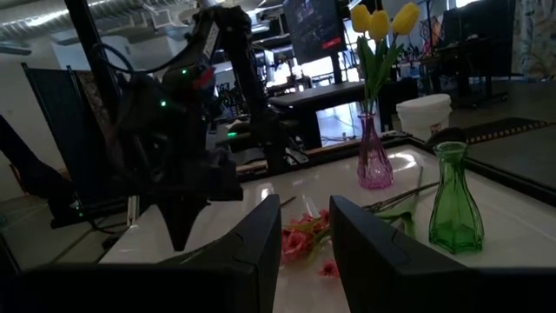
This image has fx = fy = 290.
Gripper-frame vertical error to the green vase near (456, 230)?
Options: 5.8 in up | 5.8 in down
5.8 in down
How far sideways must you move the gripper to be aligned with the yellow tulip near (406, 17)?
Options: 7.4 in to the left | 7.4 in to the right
7.4 in to the right
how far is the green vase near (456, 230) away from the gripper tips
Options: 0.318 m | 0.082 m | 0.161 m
0.318 m
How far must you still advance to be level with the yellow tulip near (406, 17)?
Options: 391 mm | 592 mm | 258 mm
391 mm
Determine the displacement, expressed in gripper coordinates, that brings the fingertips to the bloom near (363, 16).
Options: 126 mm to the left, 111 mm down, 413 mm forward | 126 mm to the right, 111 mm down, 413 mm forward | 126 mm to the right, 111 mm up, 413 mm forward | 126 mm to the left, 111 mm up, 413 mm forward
126 mm to the right, 111 mm up, 413 mm forward
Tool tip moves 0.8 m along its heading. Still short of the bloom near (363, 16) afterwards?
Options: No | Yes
No
